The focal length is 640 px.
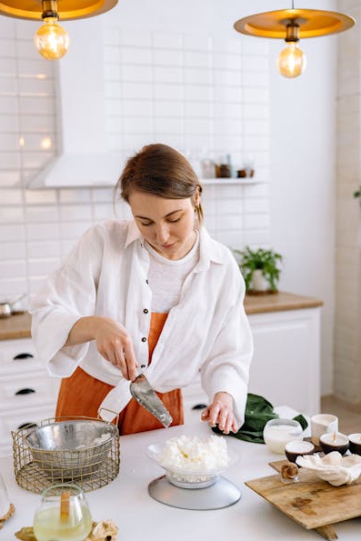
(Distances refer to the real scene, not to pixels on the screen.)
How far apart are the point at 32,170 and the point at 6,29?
78 cm

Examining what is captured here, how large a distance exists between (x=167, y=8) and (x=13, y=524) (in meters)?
3.39

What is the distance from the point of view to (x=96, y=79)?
3625 mm

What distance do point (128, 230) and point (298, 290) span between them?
2.84 meters

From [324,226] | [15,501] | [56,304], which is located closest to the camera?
[15,501]

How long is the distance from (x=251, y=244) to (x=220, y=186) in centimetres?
46

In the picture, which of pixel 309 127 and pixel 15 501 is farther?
pixel 309 127

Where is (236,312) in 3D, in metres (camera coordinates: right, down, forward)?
(0.18, 0.13, 2.01)

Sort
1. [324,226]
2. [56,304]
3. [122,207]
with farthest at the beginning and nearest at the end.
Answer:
[324,226], [122,207], [56,304]

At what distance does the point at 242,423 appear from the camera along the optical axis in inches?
74.0

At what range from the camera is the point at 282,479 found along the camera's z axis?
4.92ft

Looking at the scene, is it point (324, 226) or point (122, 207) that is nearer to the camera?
point (122, 207)

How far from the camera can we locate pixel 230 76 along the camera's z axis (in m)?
4.15

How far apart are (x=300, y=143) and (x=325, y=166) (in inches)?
10.6

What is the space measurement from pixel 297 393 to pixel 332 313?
3.19 feet

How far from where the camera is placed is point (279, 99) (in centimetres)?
443

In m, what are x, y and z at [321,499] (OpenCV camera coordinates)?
(0.31, 0.51, 1.40)

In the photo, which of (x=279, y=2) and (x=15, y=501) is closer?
(x=15, y=501)

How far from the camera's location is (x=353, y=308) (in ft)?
14.9

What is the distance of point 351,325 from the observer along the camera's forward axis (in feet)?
15.0

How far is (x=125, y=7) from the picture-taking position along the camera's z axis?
388 centimetres

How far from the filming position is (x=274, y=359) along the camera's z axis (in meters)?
3.86

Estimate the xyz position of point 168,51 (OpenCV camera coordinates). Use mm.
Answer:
(-73, -1346, 3979)
